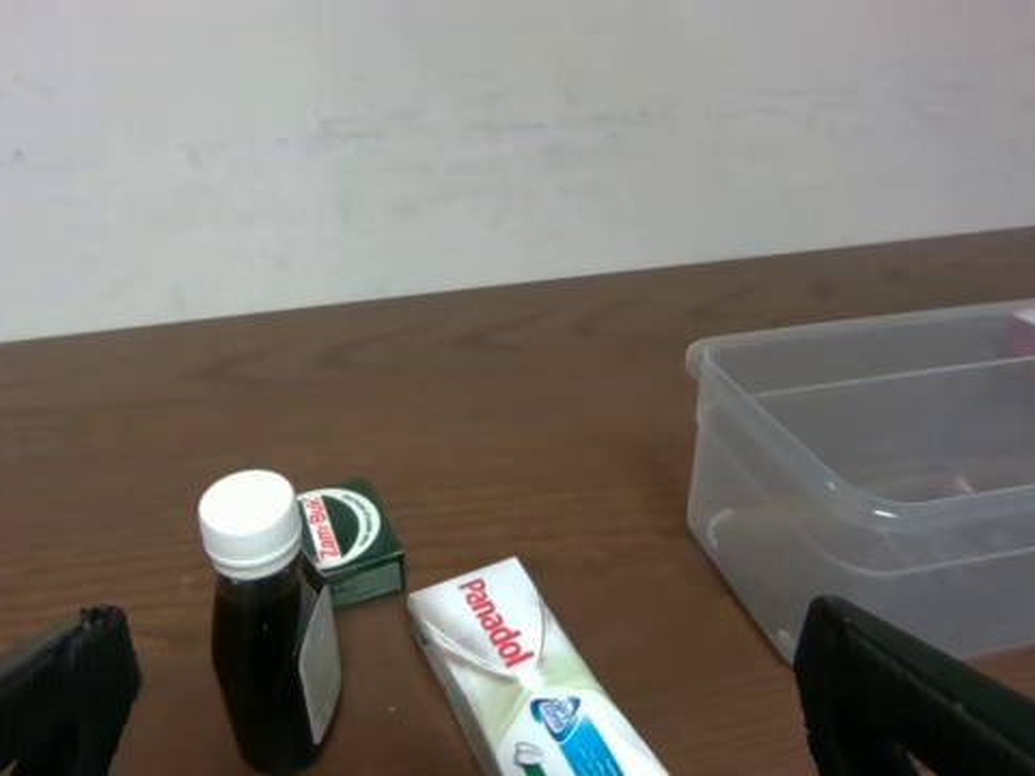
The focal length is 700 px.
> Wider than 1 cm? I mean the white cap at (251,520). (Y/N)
Y.
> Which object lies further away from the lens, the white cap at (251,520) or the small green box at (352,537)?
The small green box lies farther out.
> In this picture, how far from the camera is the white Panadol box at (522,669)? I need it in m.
0.252 m.
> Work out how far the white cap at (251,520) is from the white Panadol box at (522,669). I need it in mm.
115 mm or so.
